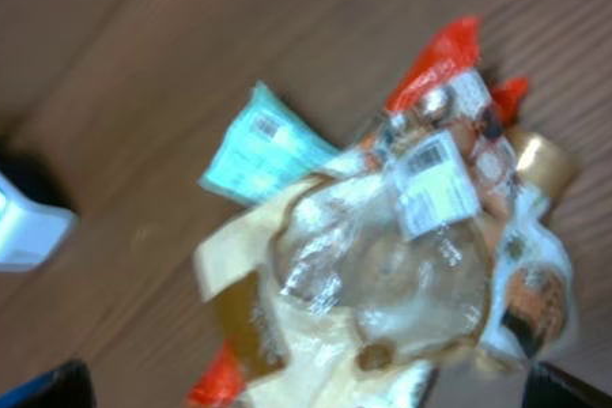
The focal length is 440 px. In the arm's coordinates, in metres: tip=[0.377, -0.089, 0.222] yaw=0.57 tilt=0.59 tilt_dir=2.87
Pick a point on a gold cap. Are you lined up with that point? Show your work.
Gold cap: at (547, 167)
Where the gripper would land: (427, 288)
Offset right in the image ≈ 0.062 m
Offset up in the image ≈ 0.069 m
Image right, in the arm's axes = (cos(yaw), sin(yaw)) = (cos(0.57), sin(0.57)) = (0.842, 0.540)
Image up, in the arm's axes = (-sin(yaw), cos(yaw)) = (-0.540, 0.842)
Move = offset right × image right + offset up × image up = 0.062 × (0.842, 0.540) + 0.069 × (-0.540, 0.842) = (0.015, 0.092) m
Goal = tip + move = (0.377, -0.089) + (0.015, 0.092) = (0.392, 0.003) m
Distance to move = √(0.015² + 0.092²) = 0.093 m
Lined up (within 0.02 m)? 0.093 ≥ 0.02, so no
